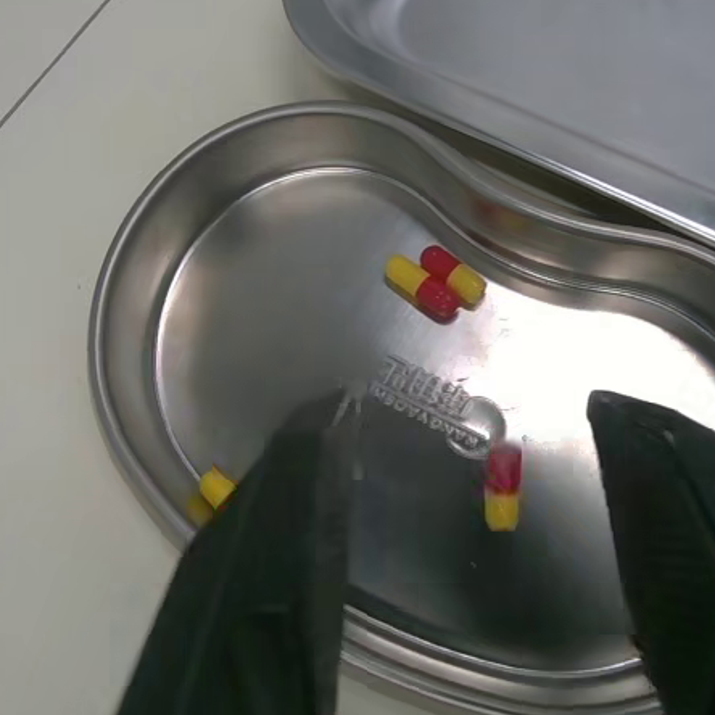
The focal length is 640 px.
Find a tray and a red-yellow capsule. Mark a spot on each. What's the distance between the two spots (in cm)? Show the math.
Tray: pixel (245, 301), depth ≈ 17.4 cm
Red-yellow capsule: pixel (421, 287), depth ≈ 16.9 cm
Offset across the image ≈ 4.8 cm
Depth offset = 17.4 - 16.9 = 0.5 cm
Total distance = √(offset across the image² + depth offset²) = √(4.8² + 0.5²) = 4.8 cm
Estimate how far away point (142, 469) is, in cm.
14.9
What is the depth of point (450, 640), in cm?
13.8
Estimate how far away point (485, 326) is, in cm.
16.5
